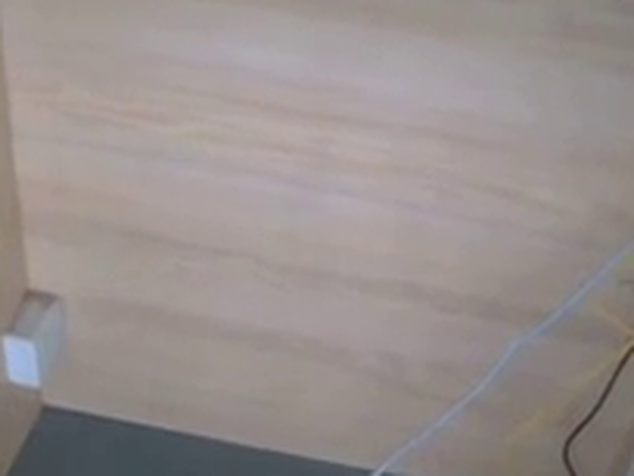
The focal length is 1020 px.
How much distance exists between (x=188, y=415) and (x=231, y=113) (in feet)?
1.458

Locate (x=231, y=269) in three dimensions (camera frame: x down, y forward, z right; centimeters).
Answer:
(3.7, 114.5, -9.1)

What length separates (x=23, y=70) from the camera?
1.034 metres

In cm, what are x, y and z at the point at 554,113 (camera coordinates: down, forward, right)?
(-11.4, 98.1, 22.5)

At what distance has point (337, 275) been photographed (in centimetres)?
113.1

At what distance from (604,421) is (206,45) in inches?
24.26

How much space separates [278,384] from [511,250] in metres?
0.341

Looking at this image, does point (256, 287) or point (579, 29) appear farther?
point (256, 287)

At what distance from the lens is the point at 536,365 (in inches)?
45.63

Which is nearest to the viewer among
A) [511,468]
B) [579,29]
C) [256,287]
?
[579,29]

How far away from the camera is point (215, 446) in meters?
1.304

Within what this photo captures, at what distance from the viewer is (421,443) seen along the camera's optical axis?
4.152 ft

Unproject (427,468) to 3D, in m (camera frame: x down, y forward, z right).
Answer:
(0.293, 1.292, 0.143)

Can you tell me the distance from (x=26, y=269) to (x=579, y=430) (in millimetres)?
669

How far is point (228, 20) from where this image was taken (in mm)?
971

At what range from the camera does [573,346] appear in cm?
113.2

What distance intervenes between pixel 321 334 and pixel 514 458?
29.4 cm

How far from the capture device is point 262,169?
1.064 metres

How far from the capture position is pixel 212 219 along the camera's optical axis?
1.110 metres

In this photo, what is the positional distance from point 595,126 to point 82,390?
27.72 inches

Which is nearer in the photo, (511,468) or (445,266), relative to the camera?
(445,266)

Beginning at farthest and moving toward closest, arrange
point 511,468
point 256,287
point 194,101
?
1. point 511,468
2. point 256,287
3. point 194,101

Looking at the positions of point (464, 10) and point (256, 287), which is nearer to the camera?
point (464, 10)
